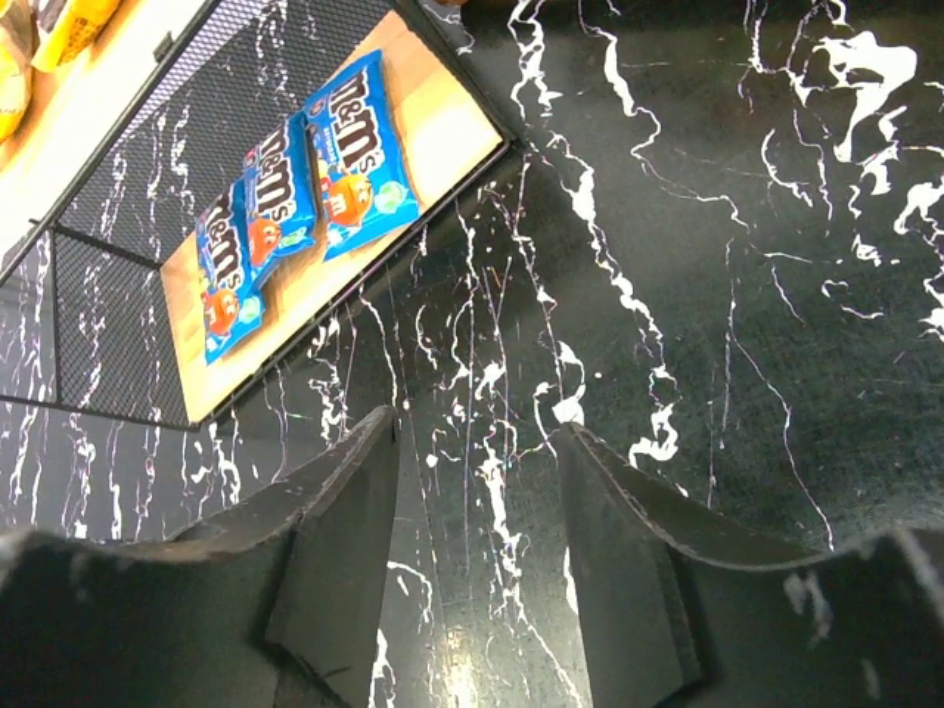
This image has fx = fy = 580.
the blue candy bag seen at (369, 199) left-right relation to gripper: left
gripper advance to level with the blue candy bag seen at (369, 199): 7.9 inches
